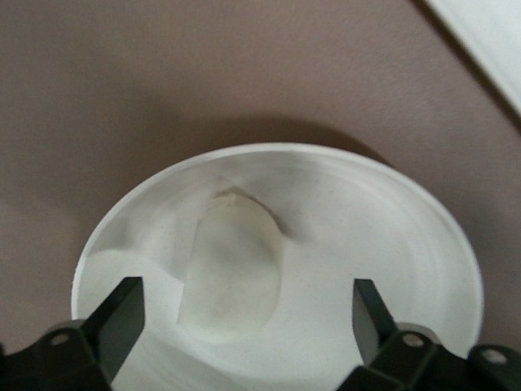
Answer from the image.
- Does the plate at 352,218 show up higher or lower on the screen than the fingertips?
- Higher
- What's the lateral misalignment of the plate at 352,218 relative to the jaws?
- Right by 5.1 cm
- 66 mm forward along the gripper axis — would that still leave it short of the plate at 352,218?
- No
